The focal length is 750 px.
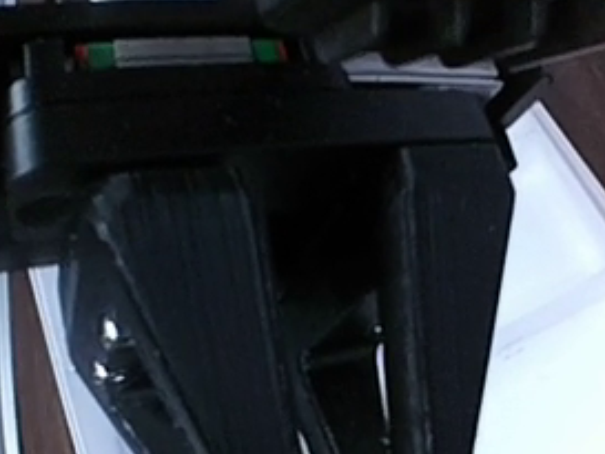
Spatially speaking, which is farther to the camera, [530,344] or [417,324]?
[530,344]

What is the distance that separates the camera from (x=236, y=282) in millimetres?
92

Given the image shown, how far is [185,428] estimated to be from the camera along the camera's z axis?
9.2 centimetres

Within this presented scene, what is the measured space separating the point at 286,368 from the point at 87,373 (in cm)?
4.8

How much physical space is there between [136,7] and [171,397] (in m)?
0.05

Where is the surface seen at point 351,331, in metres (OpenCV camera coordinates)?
(0.009, 0.019, 0.134)

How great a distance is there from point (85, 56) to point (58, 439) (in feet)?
1.11

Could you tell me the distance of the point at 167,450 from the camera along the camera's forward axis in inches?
4.70

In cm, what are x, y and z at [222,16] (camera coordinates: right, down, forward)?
(-1.1, -2.9, 10.2)

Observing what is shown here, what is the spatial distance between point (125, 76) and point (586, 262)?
29.1 centimetres

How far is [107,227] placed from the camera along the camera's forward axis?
3.42 inches

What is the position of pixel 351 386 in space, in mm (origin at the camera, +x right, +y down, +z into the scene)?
(9, 29, 134)

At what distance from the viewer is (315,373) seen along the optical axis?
0.13 meters

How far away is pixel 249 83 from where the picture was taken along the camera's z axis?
0.10 metres

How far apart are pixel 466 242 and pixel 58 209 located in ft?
0.19

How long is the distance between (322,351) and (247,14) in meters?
0.06

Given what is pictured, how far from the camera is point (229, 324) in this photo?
91mm

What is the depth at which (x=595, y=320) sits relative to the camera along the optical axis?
1.074ft

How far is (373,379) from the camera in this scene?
13.6cm
